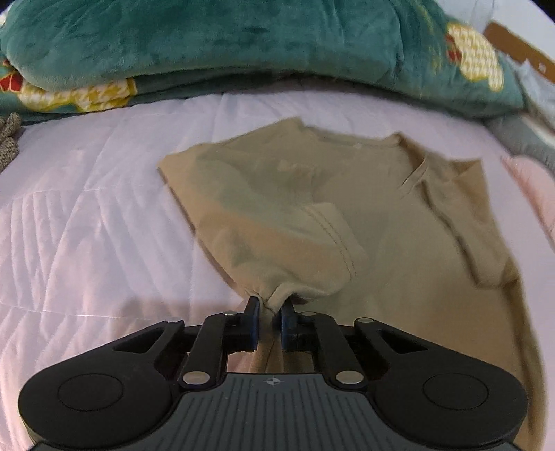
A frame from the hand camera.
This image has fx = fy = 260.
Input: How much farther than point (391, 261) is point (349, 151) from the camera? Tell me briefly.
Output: Behind point (391, 261), at a greater camera distance, sits point (349, 151), by 6.8 centimetres.
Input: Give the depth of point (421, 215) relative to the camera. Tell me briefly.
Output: Along the camera's viewing axis, point (421, 215) is 25.5 centimetres out.
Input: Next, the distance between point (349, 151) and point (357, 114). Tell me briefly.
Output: Point (349, 151) and point (357, 114) sit about 14.5 centimetres from each other.
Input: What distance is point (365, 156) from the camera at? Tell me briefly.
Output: From where the picture was taken, point (365, 156) is about 28.9 centimetres away.
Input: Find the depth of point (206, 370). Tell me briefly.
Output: Point (206, 370) lies at roughly 6.3 centimetres from the camera.
